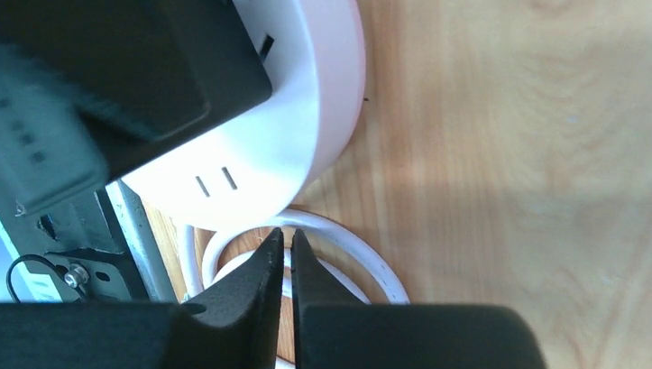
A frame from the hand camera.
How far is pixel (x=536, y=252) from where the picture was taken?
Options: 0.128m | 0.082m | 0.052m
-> 0.128m
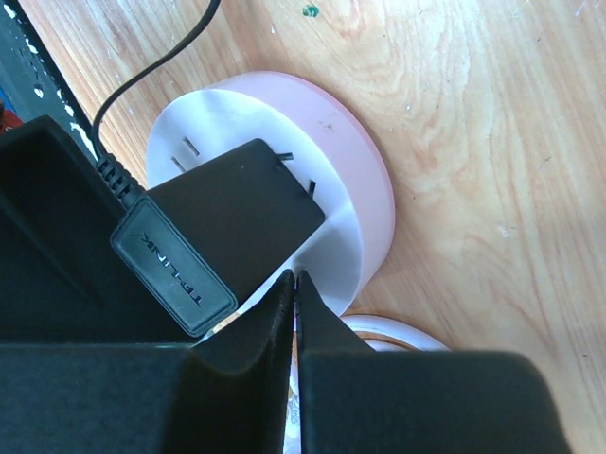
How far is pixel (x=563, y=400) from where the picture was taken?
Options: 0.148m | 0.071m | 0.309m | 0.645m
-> 0.148m
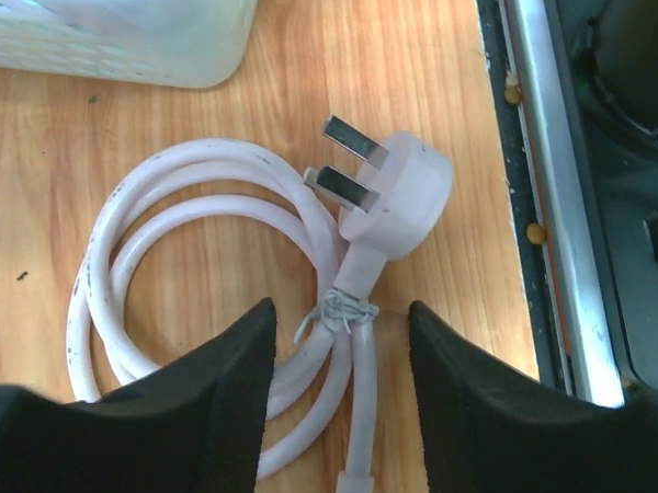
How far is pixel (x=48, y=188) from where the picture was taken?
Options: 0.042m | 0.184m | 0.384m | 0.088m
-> 0.184m
